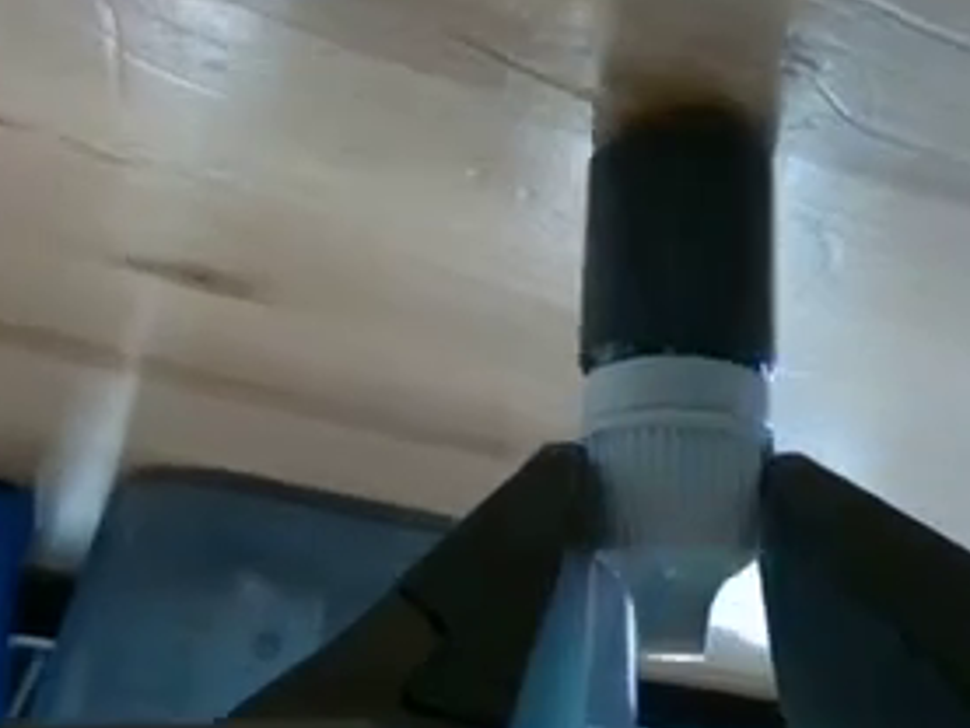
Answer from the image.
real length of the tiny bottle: 2.0 inches.
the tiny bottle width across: 0.6 inches.
